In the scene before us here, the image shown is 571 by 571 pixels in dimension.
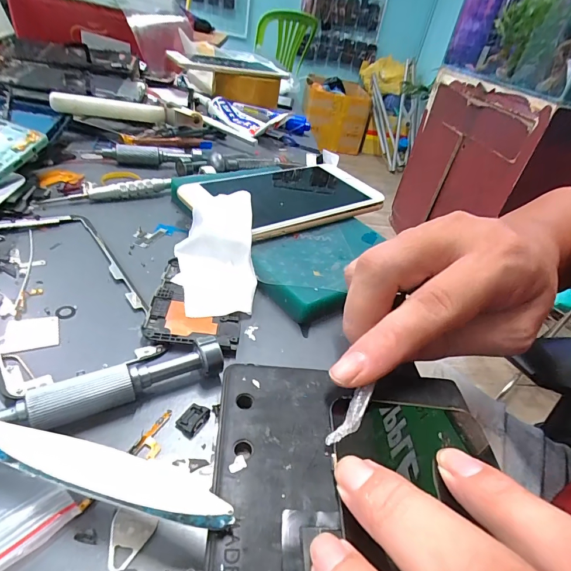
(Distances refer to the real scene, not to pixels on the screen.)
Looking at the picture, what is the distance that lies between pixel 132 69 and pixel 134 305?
0.40m

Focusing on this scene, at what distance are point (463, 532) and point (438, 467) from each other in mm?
54

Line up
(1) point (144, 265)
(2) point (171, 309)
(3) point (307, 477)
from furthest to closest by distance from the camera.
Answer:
(1) point (144, 265)
(2) point (171, 309)
(3) point (307, 477)

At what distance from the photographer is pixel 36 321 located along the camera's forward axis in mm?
178

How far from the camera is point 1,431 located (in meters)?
0.12

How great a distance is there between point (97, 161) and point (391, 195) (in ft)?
8.19

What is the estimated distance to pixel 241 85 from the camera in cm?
52.2

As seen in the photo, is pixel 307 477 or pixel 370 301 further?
pixel 370 301

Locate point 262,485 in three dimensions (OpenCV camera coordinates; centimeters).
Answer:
(-0.8, 6.7, 12.1)

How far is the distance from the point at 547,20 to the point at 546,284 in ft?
4.46

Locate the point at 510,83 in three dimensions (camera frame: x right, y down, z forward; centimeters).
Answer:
(72.9, -65.3, 120.7)

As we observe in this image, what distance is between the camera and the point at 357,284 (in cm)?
16.7

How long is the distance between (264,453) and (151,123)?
362 millimetres

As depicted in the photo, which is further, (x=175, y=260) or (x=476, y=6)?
(x=476, y=6)

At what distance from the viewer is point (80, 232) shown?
241 millimetres

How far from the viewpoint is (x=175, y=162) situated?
341 mm

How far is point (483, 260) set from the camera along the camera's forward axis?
0.546 ft

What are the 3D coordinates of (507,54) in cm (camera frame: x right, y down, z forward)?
(74.4, -77.3, 125.2)

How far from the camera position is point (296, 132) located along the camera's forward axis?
481 mm

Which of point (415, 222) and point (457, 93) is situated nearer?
point (457, 93)

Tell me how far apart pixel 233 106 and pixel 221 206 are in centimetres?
30.2

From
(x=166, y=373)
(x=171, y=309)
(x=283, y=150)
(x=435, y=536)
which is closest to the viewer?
(x=435, y=536)

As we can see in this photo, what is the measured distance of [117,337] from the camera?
180 millimetres
